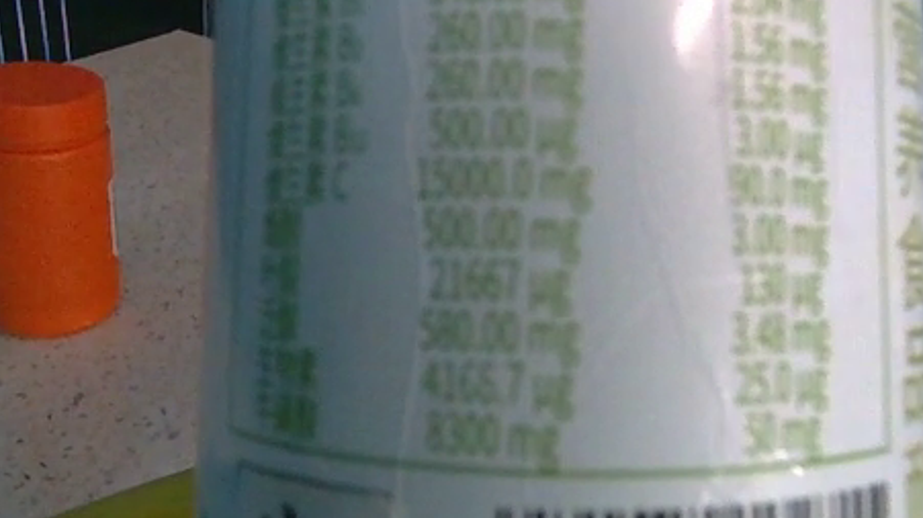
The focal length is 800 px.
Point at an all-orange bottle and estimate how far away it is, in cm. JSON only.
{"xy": [37, 197], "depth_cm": 31.2}
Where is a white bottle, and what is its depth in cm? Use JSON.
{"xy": [569, 105], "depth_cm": 4.4}
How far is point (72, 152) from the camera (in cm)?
31.4
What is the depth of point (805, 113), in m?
0.05
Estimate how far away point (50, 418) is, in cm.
30.4
